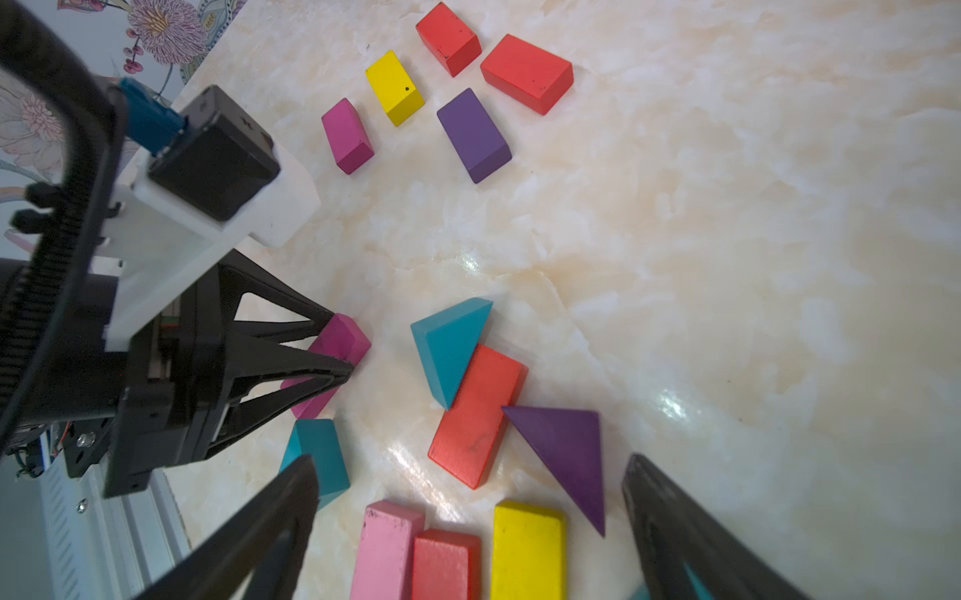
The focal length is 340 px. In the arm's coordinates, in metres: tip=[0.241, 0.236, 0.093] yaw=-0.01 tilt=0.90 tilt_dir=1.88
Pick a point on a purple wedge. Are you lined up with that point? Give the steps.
Purple wedge: pixel (566, 452)
Spot straight below the gripper: (531, 459)
Offset right in the picture ~ 0.021 m
Offset up in the picture ~ 0.005 m
Picture right, in the arm's axes = (cos(yaw), sin(yaw)) = (cos(-0.01), sin(-0.01)) = (1.000, -0.010)
Picture up, in the arm's axes = (-sin(yaw), cos(yaw)) = (0.010, 1.000)
Move = offset right * picture right + offset up * picture up = 0.021 * (1.000, -0.010) + 0.005 * (0.010, 1.000) = (0.021, 0.005) m
Target = tip + move = (0.241, 0.236) + (0.021, 0.005) = (0.262, 0.241) m
Distance to move = sqrt(0.021**2 + 0.005**2) = 0.022 m
Lined up (within 0.02 m)? 0.022 >= 0.02, so no
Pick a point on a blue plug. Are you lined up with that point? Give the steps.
Blue plug: pixel (149, 121)
Spot straight below the gripper: (531, 459)
Offset right in the picture ~ -0.071 m
Offset up in the picture ~ 0.085 m
Picture right, in the arm's axes = (cos(yaw), sin(yaw)) = (cos(-0.01), sin(-0.01)) = (1.000, -0.010)
Picture up, in the arm's axes = (-sin(yaw), cos(yaw)) = (0.010, 1.000)
Move = offset right * picture right + offset up * picture up = -0.071 * (1.000, -0.010) + 0.085 * (0.010, 1.000) = (-0.070, 0.086) m
Target = tip + move = (0.241, 0.236) + (-0.070, 0.086) = (0.171, 0.322) m
Distance to move = sqrt((-0.070)**2 + 0.086**2) = 0.111 m
Lined up (within 0.02 m)? 0.111 >= 0.02, so no
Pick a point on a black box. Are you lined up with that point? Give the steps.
Black box: pixel (213, 156)
Spot straight below the gripper: (531, 459)
Offset right in the picture ~ -0.060 m
Offset up in the picture ~ 0.080 m
Picture right, in the arm's axes = (cos(yaw), sin(yaw)) = (cos(-0.01), sin(-0.01)) = (1.000, -0.010)
Picture up, in the arm's axes = (-sin(yaw), cos(yaw)) = (0.010, 1.000)
Move = offset right * picture right + offset up * picture up = -0.060 * (1.000, -0.010) + 0.080 * (0.010, 1.000) = (-0.059, 0.081) m
Target = tip + move = (0.241, 0.236) + (-0.059, 0.081) = (0.182, 0.317) m
Distance to move = sqrt((-0.059)**2 + 0.081**2) = 0.100 m
Lined up (within 0.02 m)? 0.100 >= 0.02, so no
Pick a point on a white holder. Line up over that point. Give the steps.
White holder: pixel (170, 233)
Spot straight below the gripper: (531, 459)
Offset right in the picture ~ -0.094 m
Offset up in the picture ~ 0.069 m
Picture right, in the arm's axes = (cos(yaw), sin(yaw)) = (cos(-0.01), sin(-0.01)) = (1.000, -0.010)
Picture up, in the arm's axes = (-sin(yaw), cos(yaw)) = (0.010, 1.000)
Move = offset right * picture right + offset up * picture up = -0.094 * (1.000, -0.010) + 0.069 * (0.010, 1.000) = (-0.093, 0.070) m
Target = tip + move = (0.241, 0.236) + (-0.093, 0.070) = (0.148, 0.306) m
Distance to move = sqrt((-0.093)**2 + 0.070**2) = 0.116 m
Already lined up (within 0.02 m)? 0.116 >= 0.02, so no
